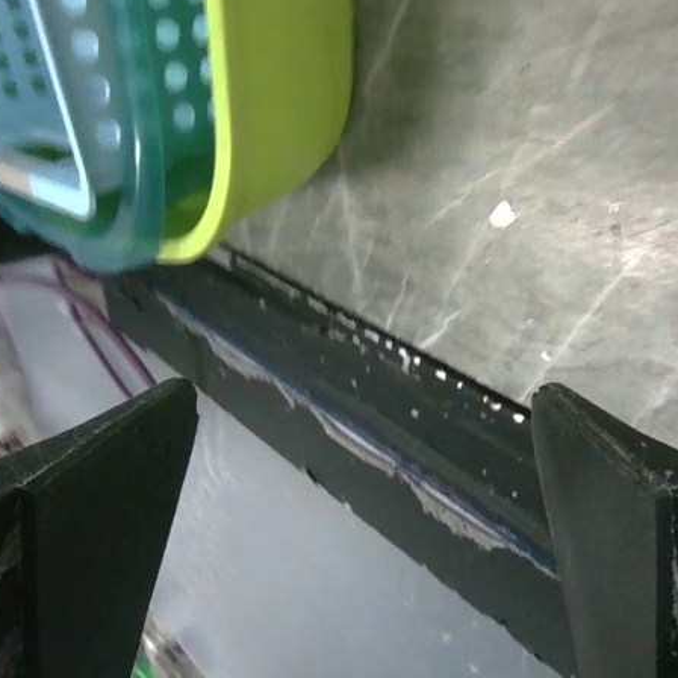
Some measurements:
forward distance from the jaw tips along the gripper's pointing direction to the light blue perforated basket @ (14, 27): 0.271 m
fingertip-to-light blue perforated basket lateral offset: Left by 0.204 m
